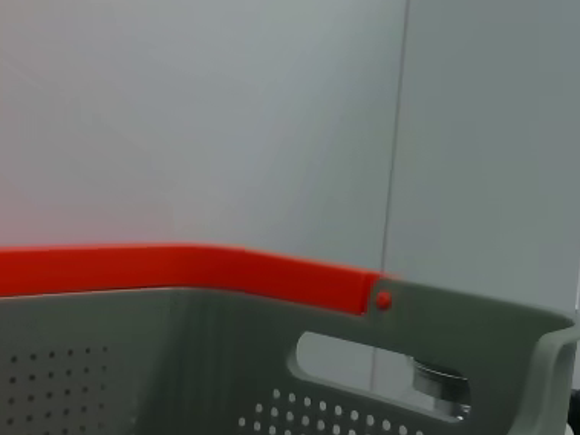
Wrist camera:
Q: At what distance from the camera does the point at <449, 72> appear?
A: 73.6 cm from the camera.
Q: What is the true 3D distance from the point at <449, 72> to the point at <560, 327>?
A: Roughly 37.6 cm in a straight line.
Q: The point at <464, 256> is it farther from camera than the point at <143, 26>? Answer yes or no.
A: yes
